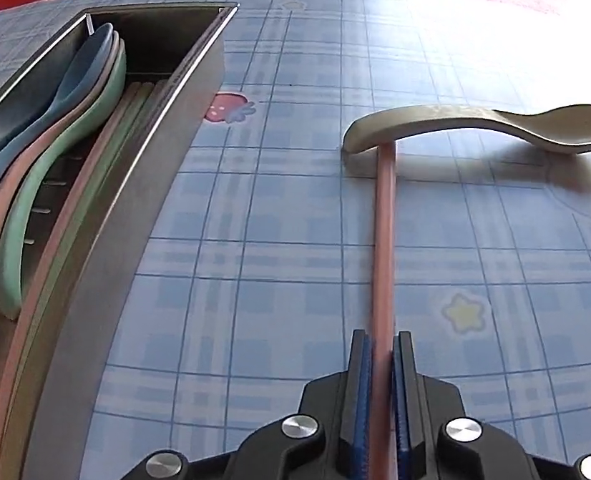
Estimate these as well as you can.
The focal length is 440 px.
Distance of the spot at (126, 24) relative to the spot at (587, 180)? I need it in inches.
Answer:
9.8 in
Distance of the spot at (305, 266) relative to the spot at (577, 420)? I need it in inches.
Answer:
4.2 in
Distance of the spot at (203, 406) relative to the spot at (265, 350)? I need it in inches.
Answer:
1.0 in
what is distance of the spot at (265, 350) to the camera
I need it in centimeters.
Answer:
13.2 cm
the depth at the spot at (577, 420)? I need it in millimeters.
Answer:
111 mm
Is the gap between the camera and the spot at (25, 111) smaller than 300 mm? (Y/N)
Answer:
Y
